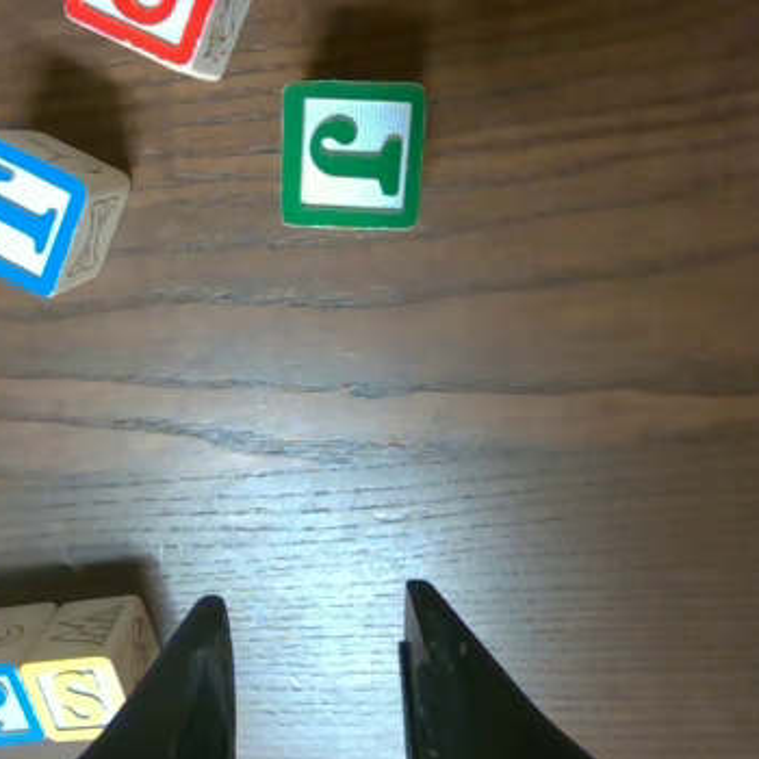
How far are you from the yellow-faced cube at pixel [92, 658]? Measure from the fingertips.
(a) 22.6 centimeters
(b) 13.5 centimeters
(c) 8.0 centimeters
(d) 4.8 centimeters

b

